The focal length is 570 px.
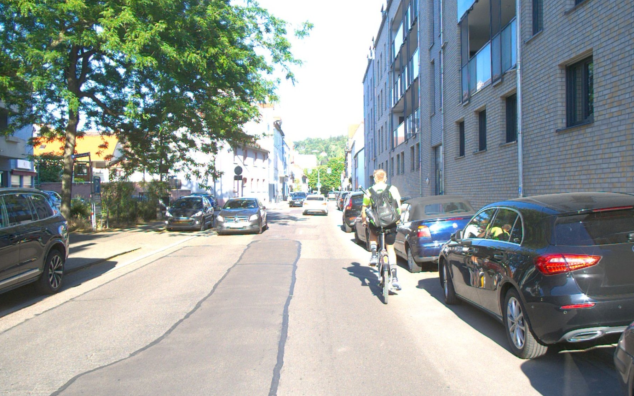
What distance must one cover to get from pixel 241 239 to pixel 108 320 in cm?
1202

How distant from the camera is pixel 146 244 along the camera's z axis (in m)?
18.7

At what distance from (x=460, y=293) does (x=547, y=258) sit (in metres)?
2.99

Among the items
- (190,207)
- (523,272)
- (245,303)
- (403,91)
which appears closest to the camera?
(523,272)

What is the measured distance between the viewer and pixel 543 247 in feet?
17.1

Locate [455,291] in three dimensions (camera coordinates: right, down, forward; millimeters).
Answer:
(1913, 1229, 7874)

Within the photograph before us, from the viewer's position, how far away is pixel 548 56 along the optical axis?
12.0m

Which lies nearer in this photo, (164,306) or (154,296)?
(164,306)

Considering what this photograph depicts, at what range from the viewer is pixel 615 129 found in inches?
376

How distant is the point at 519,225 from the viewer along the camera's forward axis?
5.79 metres

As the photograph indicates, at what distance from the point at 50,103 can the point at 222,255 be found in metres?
21.0

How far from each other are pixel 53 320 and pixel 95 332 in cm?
121

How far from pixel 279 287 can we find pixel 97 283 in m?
3.87

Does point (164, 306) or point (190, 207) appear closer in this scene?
point (164, 306)

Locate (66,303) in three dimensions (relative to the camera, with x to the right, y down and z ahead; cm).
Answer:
(-401, 161, 915)

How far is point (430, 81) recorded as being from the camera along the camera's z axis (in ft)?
84.4

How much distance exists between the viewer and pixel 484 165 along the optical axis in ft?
55.6

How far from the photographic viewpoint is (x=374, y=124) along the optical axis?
55462 millimetres

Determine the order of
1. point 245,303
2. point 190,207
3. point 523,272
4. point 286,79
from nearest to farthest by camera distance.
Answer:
point 523,272
point 245,303
point 286,79
point 190,207

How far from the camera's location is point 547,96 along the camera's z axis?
12.2 meters

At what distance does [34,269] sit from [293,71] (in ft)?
43.7

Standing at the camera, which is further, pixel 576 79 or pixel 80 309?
pixel 576 79

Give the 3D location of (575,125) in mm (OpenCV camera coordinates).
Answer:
(4926, -1315, 10876)
